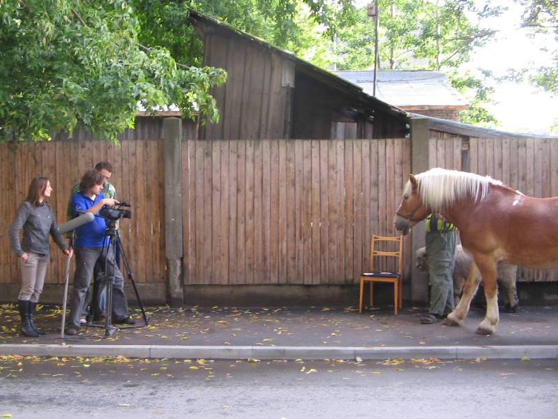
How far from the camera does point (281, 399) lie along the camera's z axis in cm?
551

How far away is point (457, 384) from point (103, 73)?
5607mm

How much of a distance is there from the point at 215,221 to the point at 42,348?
332 centimetres

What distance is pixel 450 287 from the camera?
8.75 metres

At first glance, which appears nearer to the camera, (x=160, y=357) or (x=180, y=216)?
(x=160, y=357)

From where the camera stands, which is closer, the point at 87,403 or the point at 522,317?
the point at 87,403

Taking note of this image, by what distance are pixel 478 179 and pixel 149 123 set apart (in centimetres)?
930

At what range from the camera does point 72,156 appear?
9.84 meters

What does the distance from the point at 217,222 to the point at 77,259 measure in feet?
7.64

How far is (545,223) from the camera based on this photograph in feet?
24.5

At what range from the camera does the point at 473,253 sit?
308 inches

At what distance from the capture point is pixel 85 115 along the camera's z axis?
8828 mm

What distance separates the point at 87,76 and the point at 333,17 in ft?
33.4

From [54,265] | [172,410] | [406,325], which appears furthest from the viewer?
[54,265]

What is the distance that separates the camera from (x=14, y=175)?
9.90 meters

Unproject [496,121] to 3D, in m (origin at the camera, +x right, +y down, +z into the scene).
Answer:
(9.56, -3.85, 28.77)

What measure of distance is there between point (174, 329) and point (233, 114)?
5.16 m

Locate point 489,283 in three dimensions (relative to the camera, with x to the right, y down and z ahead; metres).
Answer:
(2.50, 0.87, 7.75)

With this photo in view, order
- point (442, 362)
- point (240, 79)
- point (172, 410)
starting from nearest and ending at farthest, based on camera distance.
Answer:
point (172, 410)
point (442, 362)
point (240, 79)

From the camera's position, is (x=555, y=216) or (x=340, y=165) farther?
(x=340, y=165)

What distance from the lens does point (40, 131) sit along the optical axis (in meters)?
10.5

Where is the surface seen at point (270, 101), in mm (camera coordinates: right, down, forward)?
(-156, -1923, 11672)

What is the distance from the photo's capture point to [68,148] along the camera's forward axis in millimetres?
9844
